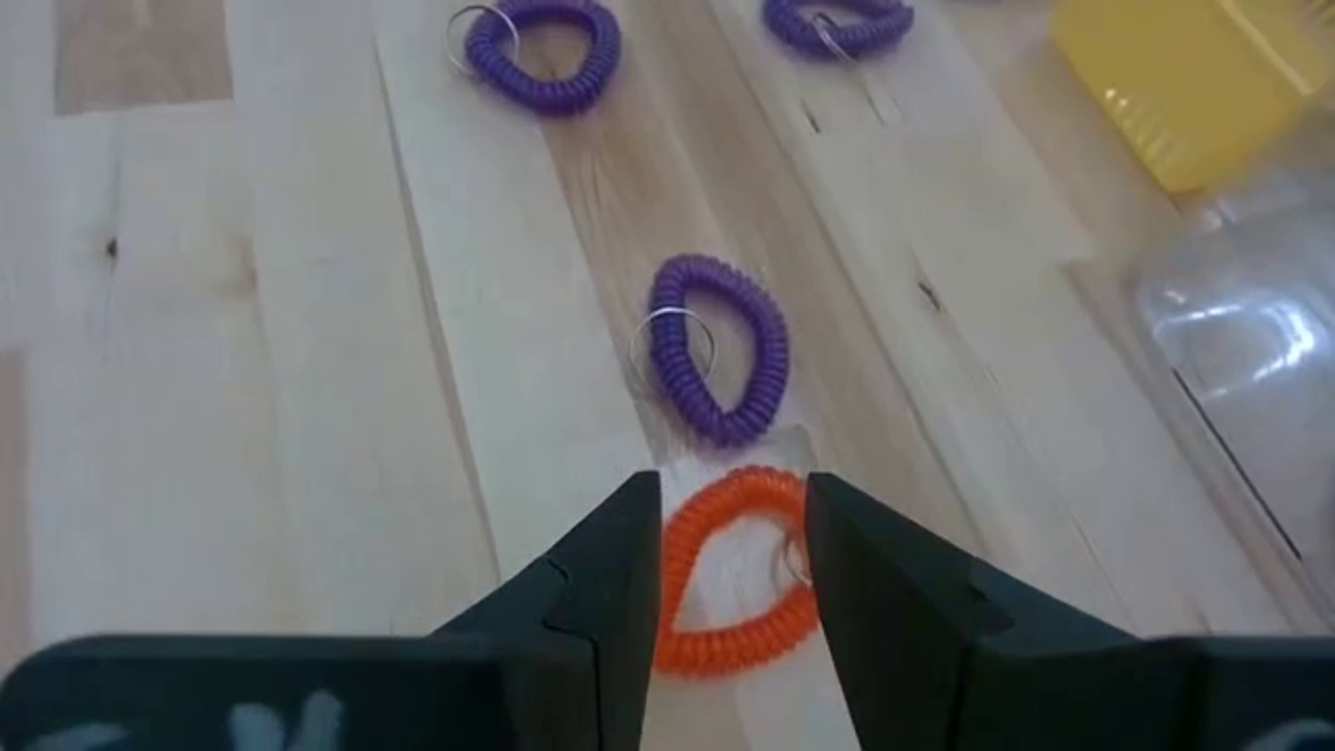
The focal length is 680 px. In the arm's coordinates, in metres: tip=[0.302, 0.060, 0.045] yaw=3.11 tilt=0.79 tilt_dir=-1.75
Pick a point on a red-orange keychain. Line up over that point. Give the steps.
Red-orange keychain: pixel (735, 568)
Going straight down, the gripper lands at: (678, 553)
Offset right in the image ≈ 0.014 m
Offset up in the image ≈ -0.003 m
Image right, in the arm's axes = (cos(yaw), sin(yaw)) = (cos(3.11), sin(3.11)) = (-1.000, 0.032)
Image up, in the arm's axes = (-sin(yaw), cos(yaw)) = (-0.032, -1.000)
Move = offset right × image right + offset up × image up = 0.014 × (-1.000, 0.032) + (-0.003) × (-0.032, -1.000) = (-0.014, 0.003) m
Goal = tip + move = (0.302, 0.060) + (-0.014, 0.003) = (0.288, 0.063) m
Length of the move = √((-0.014)² + 0.003²) = 0.014 m
Already lined up (within 0.02 m)? 0.014 < 0.02, so yes
